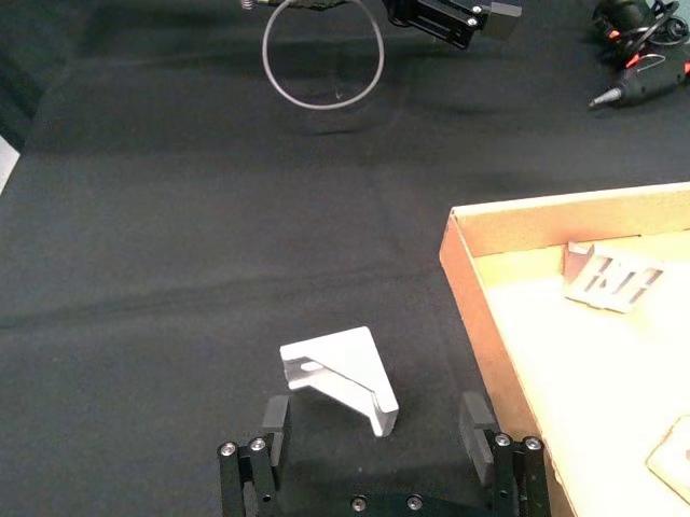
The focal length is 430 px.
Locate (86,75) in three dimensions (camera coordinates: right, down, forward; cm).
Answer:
(-22.2, -15.9, 36.3)

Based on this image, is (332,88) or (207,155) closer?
(207,155)

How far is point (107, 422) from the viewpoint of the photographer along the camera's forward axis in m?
0.193

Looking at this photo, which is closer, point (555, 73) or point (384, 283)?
point (384, 283)

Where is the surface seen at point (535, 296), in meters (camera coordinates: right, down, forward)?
(0.107, 0.021, 0.238)

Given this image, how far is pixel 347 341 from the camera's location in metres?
0.182

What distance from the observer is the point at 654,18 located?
366mm

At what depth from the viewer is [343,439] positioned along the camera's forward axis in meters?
0.191

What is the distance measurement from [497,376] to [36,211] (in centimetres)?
29.0

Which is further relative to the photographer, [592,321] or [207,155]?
[207,155]

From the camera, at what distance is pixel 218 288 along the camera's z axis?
9.34 inches

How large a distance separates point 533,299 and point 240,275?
0.165 meters

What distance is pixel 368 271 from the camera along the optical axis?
24.6 centimetres

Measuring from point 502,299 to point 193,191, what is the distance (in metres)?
0.206

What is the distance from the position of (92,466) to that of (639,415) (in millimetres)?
251

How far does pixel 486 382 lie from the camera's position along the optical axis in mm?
203

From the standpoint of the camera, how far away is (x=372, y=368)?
175mm

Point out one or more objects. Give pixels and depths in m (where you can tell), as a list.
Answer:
- box wall (473, 323): 0.212 m
- angle iron (341, 377)
